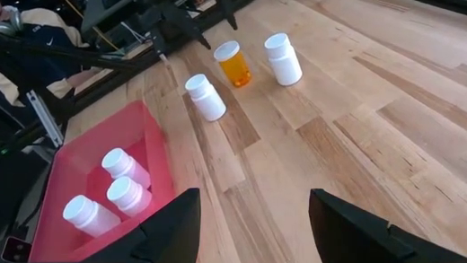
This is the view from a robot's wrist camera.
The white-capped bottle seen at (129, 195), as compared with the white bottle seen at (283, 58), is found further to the left in the image.
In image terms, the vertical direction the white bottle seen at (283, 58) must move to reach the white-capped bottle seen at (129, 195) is down.
